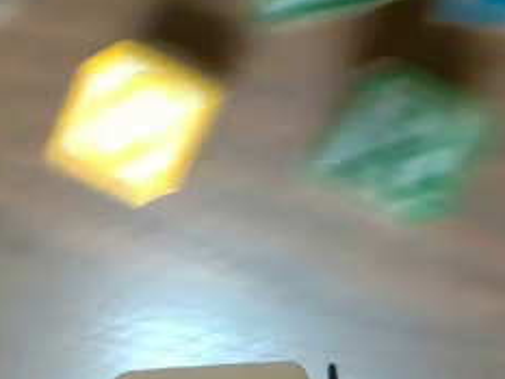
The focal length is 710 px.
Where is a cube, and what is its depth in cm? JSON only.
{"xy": [406, 139], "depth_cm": 15.8}
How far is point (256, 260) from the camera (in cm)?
20.4
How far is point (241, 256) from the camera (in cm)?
20.5
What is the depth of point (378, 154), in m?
0.161
